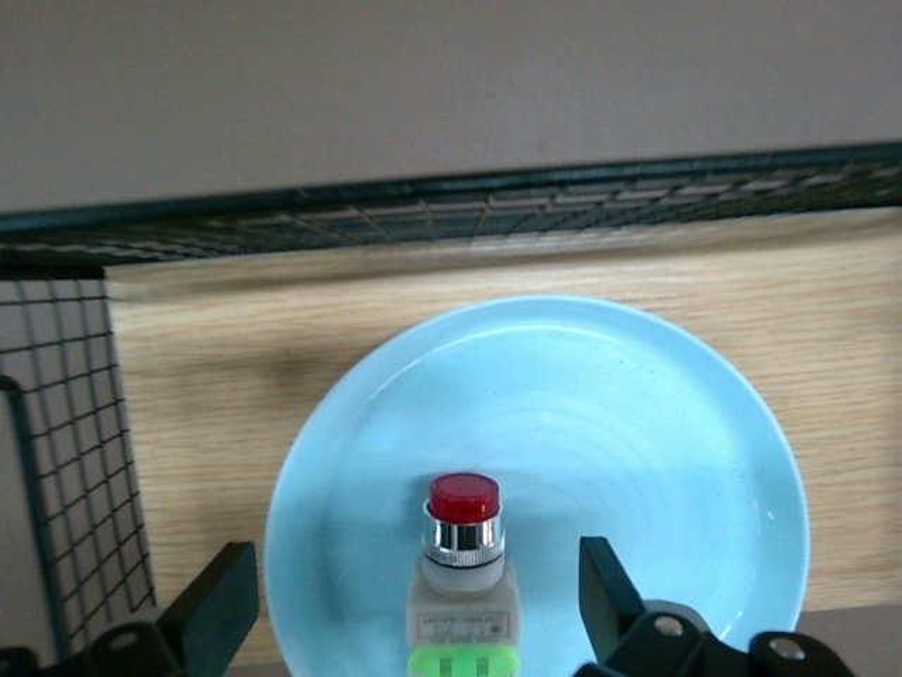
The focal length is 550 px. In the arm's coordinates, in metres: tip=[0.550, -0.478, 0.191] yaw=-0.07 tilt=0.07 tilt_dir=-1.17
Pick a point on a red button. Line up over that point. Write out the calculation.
Red button: pixel (464, 564)
Spot straight below the gripper: (423, 518)
Gap right in the image ≈ 0.014 m
Gap up in the image ≈ -0.013 m
Image right, in the arm's axes = (cos(yaw), sin(yaw)) = (cos(-0.07), sin(-0.07)) = (0.998, -0.070)
Image up, in the arm's axes = (-sin(yaw), cos(yaw)) = (0.070, 0.998)
Move = gap right × image right + gap up × image up = 0.014 × (0.998, -0.070) + (-0.013) × (0.070, 0.998) = (0.013, -0.014) m
Target = tip + move = (0.550, -0.478) + (0.013, -0.014) = (0.563, -0.492) m
Distance to move = √(0.013² + (-0.014)²) = 0.019 m
Already lined up (within 0.02 m)? 0.019 < 0.02, so yes
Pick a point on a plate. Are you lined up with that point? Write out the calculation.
Plate: pixel (634, 423)
Spot straight below the gripper: (423, 518)
Gap right in the image ≈ 0.082 m
Gap up in the image ≈ 0.023 m
Image right, in the arm's axes = (cos(yaw), sin(yaw)) = (cos(-0.07), sin(-0.07)) = (0.998, -0.070)
Image up, in the arm's axes = (-sin(yaw), cos(yaw)) = (0.070, 0.998)
Move = gap right × image right + gap up × image up = 0.082 × (0.998, -0.070) + 0.023 × (0.070, 0.998) = (0.083, 0.017) m
Target = tip + move = (0.550, -0.478) + (0.083, 0.017) = (0.633, -0.461) m
Distance to move = √(0.083² + 0.017²) = 0.085 m
Lined up (within 0.02 m)? 0.085 ≥ 0.02, so no
